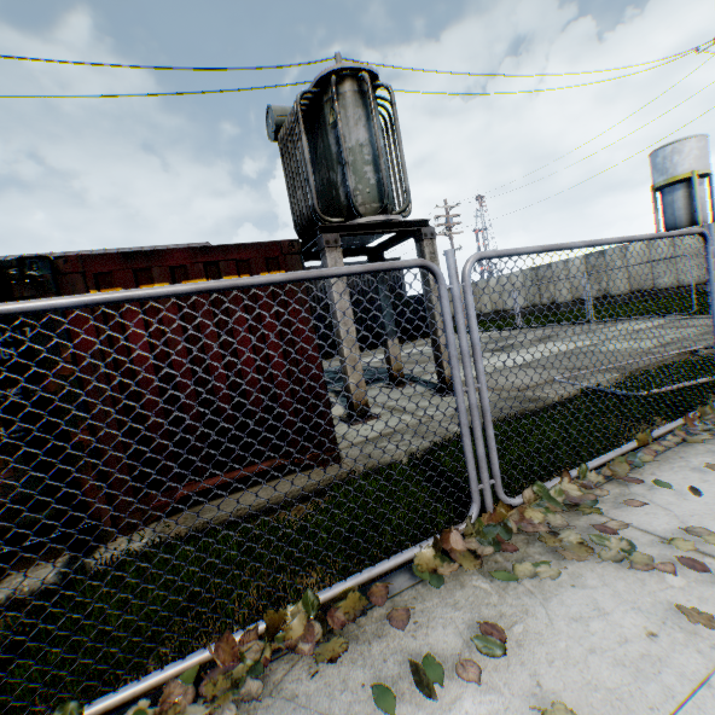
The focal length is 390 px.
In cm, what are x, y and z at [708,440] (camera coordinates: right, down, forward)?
(360, 84, 395)

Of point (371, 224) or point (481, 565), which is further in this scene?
point (371, 224)

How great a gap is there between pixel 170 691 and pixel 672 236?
5605 millimetres

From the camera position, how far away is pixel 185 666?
82.3 inches

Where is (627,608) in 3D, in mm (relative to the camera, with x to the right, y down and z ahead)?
(1496, 1384, 2142)

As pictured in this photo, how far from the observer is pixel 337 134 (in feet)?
24.1

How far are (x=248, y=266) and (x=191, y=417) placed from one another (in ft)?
6.29

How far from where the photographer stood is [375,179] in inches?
292

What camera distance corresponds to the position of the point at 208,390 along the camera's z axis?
15.0 ft

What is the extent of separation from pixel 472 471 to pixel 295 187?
7.32 m

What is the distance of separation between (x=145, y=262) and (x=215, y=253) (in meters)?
0.75

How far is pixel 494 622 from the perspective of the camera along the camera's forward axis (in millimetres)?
2208

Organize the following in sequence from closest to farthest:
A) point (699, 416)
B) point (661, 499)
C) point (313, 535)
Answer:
point (661, 499)
point (313, 535)
point (699, 416)

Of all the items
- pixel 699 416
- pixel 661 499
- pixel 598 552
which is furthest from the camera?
pixel 699 416

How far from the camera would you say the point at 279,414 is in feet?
16.1

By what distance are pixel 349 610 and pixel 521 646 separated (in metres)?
0.97

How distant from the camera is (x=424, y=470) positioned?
168 inches

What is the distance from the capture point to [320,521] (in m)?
3.82

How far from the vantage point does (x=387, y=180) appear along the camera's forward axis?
712cm

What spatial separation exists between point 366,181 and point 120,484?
20.7 feet

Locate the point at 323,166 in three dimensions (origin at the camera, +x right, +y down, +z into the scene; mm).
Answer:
(-716, -4007, 8036)

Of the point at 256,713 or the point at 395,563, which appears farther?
the point at 395,563

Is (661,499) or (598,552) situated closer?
(598,552)
